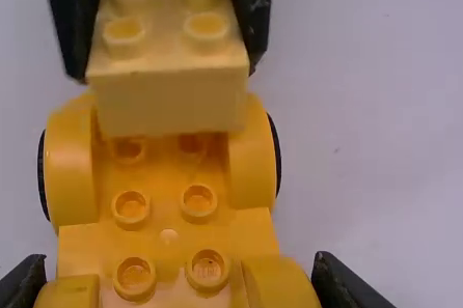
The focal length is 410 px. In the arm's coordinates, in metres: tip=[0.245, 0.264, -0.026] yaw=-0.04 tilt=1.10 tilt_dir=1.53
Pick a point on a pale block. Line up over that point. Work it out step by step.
Pale block: at (171, 88)
Where the gripper would land: (183, 278)
Offset right in the picture ≈ -0.002 m
Offset up in the picture ≈ 0.028 m
Picture right, in the arm's axes = (cos(yaw), sin(yaw)) = (cos(-0.04), sin(-0.04)) = (0.999, -0.040)
Picture up, in the arm's axes = (-sin(yaw), cos(yaw)) = (0.040, 0.999)
Move = offset right · picture right + offset up · picture up = -0.002 · (0.999, -0.040) + 0.028 · (0.040, 0.999) = (-0.001, 0.028) m
New position = tip + move = (0.245, 0.264) + (-0.001, 0.028) = (0.244, 0.292) m
Length of the move = √((-0.001)² + 0.028²) = 0.028 m
Lined up before moving (within 0.02 m)? 0.028 ≥ 0.02, so no
